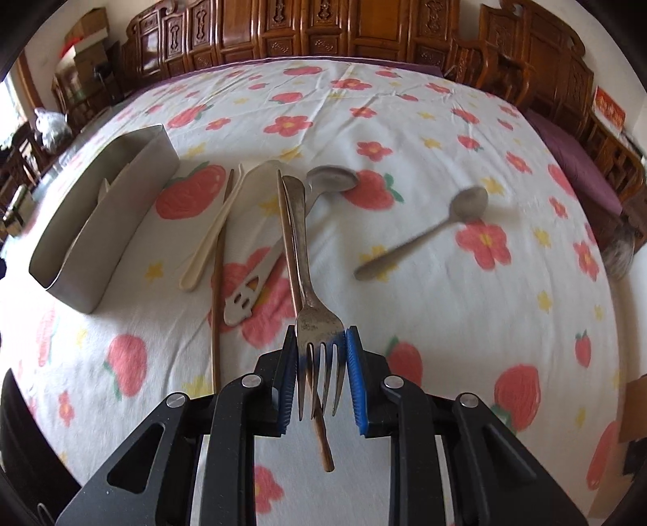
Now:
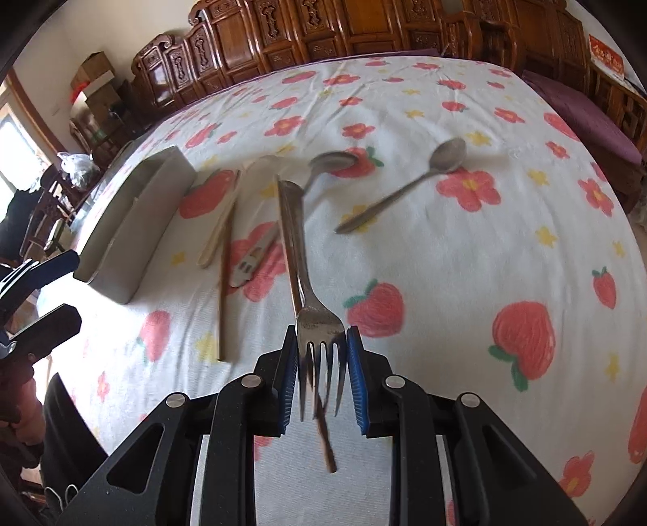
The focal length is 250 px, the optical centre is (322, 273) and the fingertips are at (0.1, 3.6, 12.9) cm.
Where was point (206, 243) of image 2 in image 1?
[192, 258]
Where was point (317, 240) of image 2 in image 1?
[332, 282]
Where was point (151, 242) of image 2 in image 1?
[122, 242]
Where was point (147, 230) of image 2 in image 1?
[118, 226]
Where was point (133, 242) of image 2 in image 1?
[100, 241]
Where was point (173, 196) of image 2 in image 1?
[150, 186]
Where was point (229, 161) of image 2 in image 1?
[220, 154]
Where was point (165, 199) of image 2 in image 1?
[142, 189]
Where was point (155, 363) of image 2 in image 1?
[131, 399]
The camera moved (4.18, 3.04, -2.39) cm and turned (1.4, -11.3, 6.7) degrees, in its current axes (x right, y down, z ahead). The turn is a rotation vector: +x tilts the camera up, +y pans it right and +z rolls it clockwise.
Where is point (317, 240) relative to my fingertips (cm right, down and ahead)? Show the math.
Match in image 1: (332, 282)
Lens distortion: small
With the camera's turn undone = (332, 282) rotated by (-1.4, 11.3, -6.7) degrees = (384, 284)
Shift in x = 384 − 317 = 67 px
Pixels from centre = 384 − 322 = 62 px
Depth = (focal length × move right − pixels from centre × move ahead) / shift = (250 × 4.18 − 62 × (-2.39)) / 67 = (1045 − (-148.18)) / 67 = 1193.18 / 67 = 17.8 cm
Right of the camera = (x − centre x) × depth / focal length = (317 − 322) × 17.8 / 250 = -0.4 cm
Down from the camera = (y − centre y) × depth / focal length = (240 − 273) × 17.8 / 250 = -2.3 cm
Offset = (right, down, depth) − fingertips = (-0.4, -2.3, 17.8) − (0.1, 3.6, 12.9) = (-0.5, -5.9, 4.9) cm
Between the fingers? no
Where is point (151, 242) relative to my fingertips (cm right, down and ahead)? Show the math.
Match in image 1: (122, 242)
Lens distortion: too large to triangulate
Depth by eye ≈ 23.1 cm
Right of the camera ≈ -19.1 cm
Down from the camera ≈ -3.4 cm
Offset = (right, down, depth) − fingertips = (-19.1, -3.4, 23.1) − (0.1, 3.6, 12.9) = (-19.2, -7.0, 10.2) cm
Between the fingers? no
